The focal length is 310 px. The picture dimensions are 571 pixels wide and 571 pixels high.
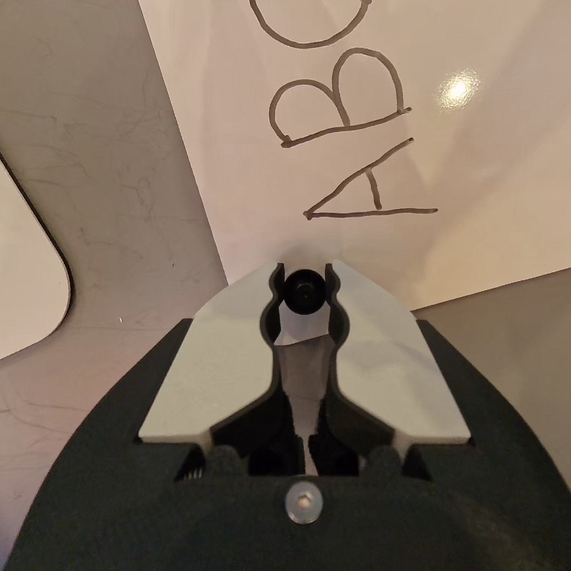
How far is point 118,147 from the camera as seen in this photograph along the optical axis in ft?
0.466

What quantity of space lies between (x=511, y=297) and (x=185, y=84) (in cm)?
18.4

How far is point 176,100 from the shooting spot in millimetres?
139

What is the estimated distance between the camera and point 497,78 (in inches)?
5.29

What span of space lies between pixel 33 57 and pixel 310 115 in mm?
117

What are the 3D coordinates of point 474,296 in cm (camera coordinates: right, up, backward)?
(9.7, -0.6, -15.0)

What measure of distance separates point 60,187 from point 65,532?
14.1cm

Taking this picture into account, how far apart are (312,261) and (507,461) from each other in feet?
0.352

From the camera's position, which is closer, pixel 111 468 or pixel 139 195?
pixel 111 468

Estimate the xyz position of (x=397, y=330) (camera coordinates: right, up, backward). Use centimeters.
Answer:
(3.3, -1.3, -8.6)

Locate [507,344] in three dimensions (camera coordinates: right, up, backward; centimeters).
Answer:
(11.8, -3.2, -15.4)

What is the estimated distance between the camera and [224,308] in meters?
0.099

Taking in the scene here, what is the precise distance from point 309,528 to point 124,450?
3.8 centimetres

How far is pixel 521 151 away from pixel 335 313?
0.125m

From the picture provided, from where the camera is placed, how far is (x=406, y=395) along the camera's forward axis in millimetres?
68

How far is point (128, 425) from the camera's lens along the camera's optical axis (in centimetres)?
6.6

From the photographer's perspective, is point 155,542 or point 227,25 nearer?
point 155,542

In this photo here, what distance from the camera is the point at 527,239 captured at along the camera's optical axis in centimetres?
14.5

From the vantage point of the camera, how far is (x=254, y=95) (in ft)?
0.452

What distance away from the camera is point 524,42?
0.132 m
